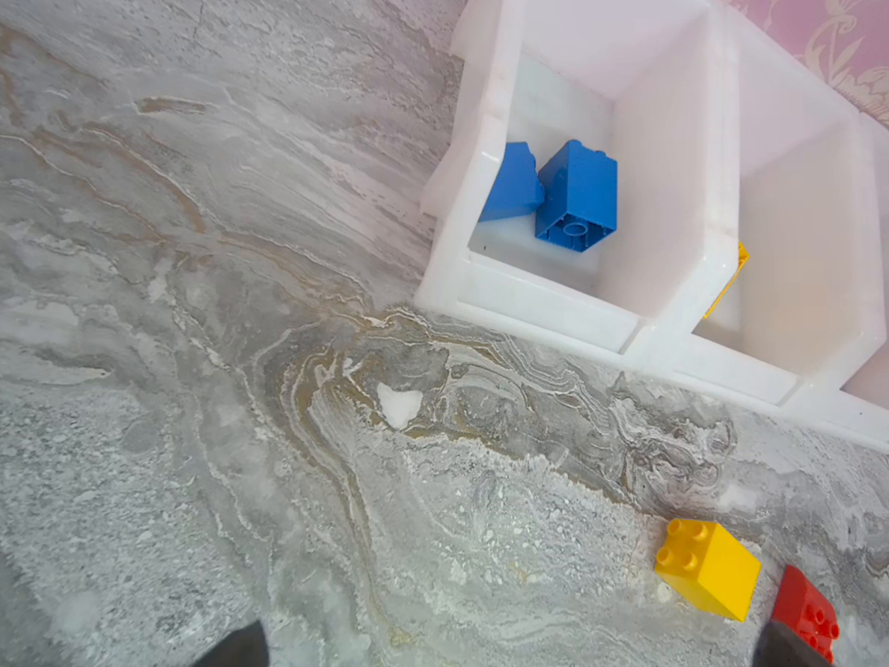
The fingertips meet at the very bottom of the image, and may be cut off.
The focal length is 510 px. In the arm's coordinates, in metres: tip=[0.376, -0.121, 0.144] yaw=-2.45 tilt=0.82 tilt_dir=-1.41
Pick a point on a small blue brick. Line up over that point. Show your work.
Small blue brick: pixel (518, 192)
Spot straight below the gripper: (350, 561)
Gap right in the picture ≈ 0.069 m
Gap up in the picture ≈ 0.163 m
Picture right, in the arm's axes = (cos(yaw), sin(yaw)) = (cos(-2.45), sin(-2.45)) = (-0.770, -0.638)
Picture up, in the arm's axes = (-sin(yaw), cos(yaw)) = (0.638, -0.770)
Move = gap right * picture right + gap up * picture up = 0.069 * (-0.770, -0.638) + 0.163 * (0.638, -0.770) = (0.051, -0.170) m
Target = tip + move = (0.376, -0.121) + (0.051, -0.170) = (0.427, -0.291) m
Length of the move = sqrt(0.051^2 + (-0.170)^2) = 0.177 m
Already lined up (within 0.02 m)? 0.177 >= 0.02, so no
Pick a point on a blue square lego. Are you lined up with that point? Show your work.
Blue square lego: pixel (578, 177)
Spot straight below the gripper: (350, 561)
Gap right in the picture ≈ 0.095 m
Gap up in the picture ≈ 0.169 m
Picture right, in the arm's axes = (cos(yaw), sin(yaw)) = (cos(-2.45), sin(-2.45)) = (-0.770, -0.638)
Picture up, in the arm's axes = (-sin(yaw), cos(yaw)) = (0.638, -0.770)
Move = gap right * picture right + gap up * picture up = 0.095 * (-0.770, -0.638) + 0.169 * (0.638, -0.770) = (0.035, -0.191) m
Target = tip + move = (0.376, -0.121) + (0.035, -0.191) = (0.411, -0.312) m
Length of the move = sqrt(0.035^2 + (-0.191)^2) = 0.194 m
Lined up (within 0.02 m)? 0.194 >= 0.02, so no
